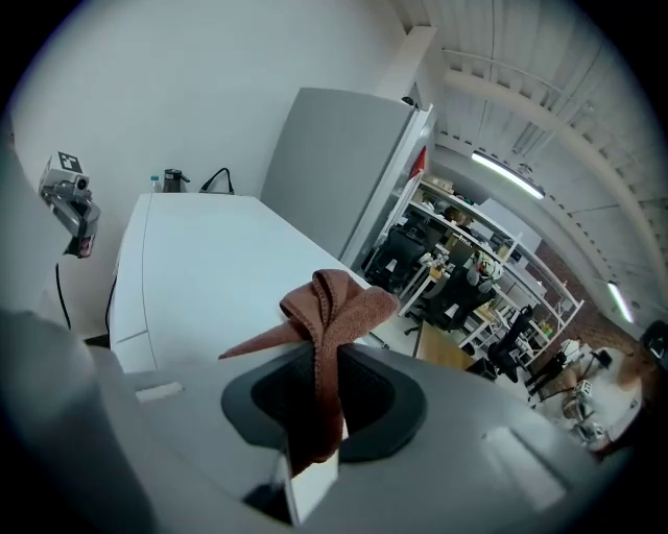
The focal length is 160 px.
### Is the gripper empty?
No, it's holding something.

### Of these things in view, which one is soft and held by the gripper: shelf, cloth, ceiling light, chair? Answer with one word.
Cloth

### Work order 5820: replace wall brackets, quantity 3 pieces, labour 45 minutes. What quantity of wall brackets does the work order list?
The work order lists 3 pieces.

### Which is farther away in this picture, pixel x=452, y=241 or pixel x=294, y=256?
Pixel x=452, y=241.

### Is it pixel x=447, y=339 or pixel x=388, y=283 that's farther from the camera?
Pixel x=388, y=283.

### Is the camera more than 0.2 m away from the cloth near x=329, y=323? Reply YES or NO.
NO.

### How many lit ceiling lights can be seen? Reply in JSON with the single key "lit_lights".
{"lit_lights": 2}

